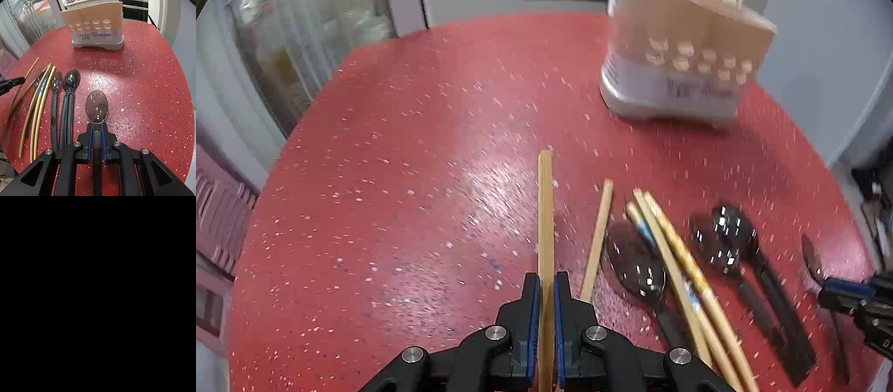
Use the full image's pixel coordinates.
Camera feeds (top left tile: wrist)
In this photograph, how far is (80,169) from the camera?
0.104 meters

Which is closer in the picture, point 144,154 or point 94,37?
point 144,154

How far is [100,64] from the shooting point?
19.6 centimetres

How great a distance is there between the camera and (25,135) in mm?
135

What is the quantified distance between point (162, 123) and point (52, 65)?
29.1 centimetres

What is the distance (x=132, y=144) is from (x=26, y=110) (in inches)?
8.98

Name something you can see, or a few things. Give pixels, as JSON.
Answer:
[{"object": "dark clear spoon", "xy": [96, 105]}]

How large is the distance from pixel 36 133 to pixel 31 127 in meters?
0.026

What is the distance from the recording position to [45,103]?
169 mm

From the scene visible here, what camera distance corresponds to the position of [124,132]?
122 mm

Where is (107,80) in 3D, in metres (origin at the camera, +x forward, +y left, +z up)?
(0.171, -0.018, 0.034)

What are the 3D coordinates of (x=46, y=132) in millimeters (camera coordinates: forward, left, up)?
(139, 91, -59)

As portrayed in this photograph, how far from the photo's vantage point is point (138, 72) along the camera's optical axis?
17.0 centimetres

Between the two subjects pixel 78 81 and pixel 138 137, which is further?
pixel 78 81

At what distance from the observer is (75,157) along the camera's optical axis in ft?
0.199

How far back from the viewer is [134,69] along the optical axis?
0.175 meters

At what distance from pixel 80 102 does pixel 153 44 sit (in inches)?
11.20

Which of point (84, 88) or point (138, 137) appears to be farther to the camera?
point (84, 88)
